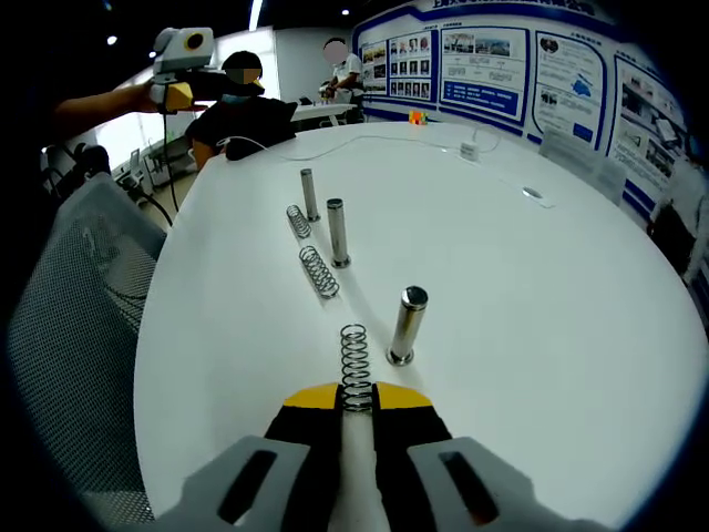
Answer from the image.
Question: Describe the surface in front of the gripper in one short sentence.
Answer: It is a smooth white tabletop in an indoor room with display posters on the wall.

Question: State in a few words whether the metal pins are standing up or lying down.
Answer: Standing upright

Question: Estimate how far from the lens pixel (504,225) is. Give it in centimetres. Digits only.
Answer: 24.0

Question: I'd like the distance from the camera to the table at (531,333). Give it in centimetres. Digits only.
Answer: 13.8

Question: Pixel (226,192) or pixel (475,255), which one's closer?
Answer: pixel (475,255)

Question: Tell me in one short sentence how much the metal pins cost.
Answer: I can't tell the price of the metal pins from a photo.

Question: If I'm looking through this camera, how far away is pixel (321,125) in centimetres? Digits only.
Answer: 203.5

